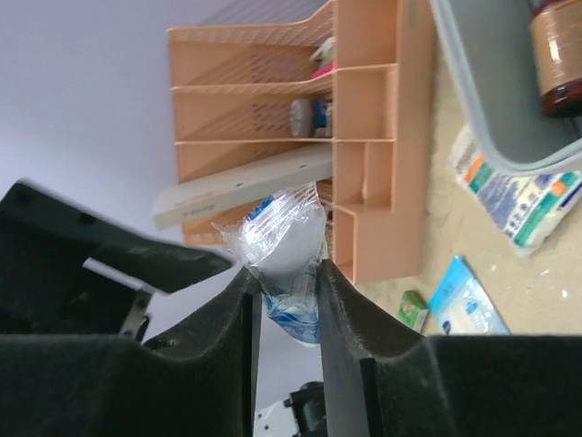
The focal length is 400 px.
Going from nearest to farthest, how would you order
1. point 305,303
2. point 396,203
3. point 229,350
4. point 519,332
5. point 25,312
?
point 229,350 → point 305,303 → point 25,312 → point 519,332 → point 396,203

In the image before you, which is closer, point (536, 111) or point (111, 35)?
point (536, 111)

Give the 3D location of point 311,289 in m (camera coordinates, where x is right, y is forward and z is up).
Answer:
(0.008, 0.145, -0.026)

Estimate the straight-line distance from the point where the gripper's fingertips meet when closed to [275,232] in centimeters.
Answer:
2.2

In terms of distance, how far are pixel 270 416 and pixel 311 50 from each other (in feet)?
1.89

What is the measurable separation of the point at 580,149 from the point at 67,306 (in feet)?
0.90

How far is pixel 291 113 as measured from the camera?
0.69 m

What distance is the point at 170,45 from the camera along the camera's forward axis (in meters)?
0.63

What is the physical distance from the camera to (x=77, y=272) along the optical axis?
21.1 cm

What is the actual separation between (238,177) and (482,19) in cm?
36.2

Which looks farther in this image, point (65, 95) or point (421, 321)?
point (65, 95)

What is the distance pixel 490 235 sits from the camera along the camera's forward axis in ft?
1.19

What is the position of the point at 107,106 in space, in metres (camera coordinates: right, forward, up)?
(-0.297, 0.642, 0.180)

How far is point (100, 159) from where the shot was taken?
65.7 centimetres

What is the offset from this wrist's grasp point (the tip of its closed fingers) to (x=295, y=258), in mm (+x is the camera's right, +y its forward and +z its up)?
(2, -16, 4)

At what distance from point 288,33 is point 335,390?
60.3 centimetres

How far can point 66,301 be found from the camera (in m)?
0.21

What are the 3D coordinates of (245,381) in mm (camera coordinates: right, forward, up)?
(-10, 90, -38)

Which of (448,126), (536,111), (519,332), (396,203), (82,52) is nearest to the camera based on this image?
(536,111)

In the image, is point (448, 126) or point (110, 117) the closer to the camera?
point (448, 126)

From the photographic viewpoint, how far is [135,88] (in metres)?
0.65

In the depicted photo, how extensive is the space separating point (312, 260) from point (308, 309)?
0.079ft

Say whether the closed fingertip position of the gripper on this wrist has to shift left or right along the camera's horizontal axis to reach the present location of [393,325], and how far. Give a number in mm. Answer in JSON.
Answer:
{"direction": "right", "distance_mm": 22}

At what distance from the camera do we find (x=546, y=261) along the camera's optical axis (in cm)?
30.7

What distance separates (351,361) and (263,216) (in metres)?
0.08

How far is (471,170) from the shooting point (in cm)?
37.0

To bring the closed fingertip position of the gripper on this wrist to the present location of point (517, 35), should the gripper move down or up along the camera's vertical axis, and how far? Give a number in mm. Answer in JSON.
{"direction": "up", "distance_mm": 150}
